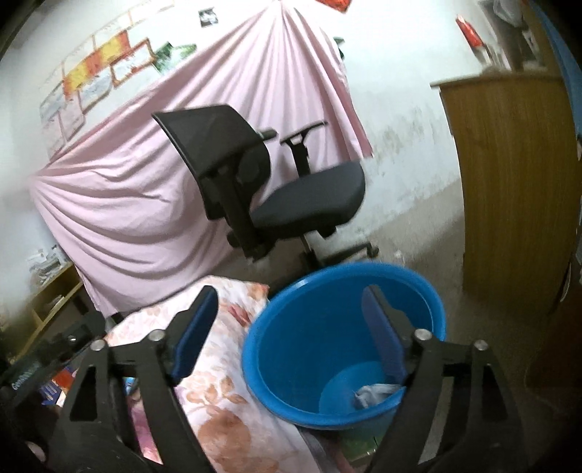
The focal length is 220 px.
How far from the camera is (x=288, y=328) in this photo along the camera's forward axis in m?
0.347

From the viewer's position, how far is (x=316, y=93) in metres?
0.970

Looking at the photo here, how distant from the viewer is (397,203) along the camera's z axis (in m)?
1.299

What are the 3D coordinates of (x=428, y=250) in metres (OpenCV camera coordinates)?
(0.697, 0.092, 0.939)

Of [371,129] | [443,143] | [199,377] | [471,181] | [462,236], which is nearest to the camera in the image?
[199,377]

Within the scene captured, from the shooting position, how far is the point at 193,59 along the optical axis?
77.1cm

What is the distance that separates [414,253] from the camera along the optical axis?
977 mm

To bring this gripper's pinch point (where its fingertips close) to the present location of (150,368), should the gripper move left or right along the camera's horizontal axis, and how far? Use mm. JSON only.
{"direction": "left", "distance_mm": 45}

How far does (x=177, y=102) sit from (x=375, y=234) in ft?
4.248

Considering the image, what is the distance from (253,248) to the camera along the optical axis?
591 millimetres

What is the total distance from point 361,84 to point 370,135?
0.315 meters

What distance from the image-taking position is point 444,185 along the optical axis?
1.343 meters

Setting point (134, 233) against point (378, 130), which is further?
point (378, 130)

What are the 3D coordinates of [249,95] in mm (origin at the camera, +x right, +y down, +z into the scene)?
(-177, -654, 922)

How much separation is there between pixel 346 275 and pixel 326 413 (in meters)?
0.304

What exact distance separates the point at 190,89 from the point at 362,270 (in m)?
1.066

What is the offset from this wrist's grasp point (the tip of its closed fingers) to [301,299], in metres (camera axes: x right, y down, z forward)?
(0.024, 0.079, 0.237)

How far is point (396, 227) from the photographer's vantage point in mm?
1228

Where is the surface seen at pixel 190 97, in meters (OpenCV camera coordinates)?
(-0.462, -0.645, 0.860)

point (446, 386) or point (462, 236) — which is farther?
point (462, 236)

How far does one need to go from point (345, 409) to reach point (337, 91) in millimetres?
1188

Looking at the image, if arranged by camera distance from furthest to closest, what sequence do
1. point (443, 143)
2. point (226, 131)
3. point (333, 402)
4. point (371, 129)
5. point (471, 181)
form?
1. point (443, 143)
2. point (371, 129)
3. point (226, 131)
4. point (471, 181)
5. point (333, 402)

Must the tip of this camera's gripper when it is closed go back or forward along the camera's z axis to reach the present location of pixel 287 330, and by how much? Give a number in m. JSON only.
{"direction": "forward", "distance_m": 0.215}

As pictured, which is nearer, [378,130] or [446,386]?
[446,386]

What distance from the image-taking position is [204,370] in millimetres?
199

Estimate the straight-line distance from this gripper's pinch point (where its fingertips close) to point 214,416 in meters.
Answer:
0.152

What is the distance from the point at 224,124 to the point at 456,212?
134.8cm
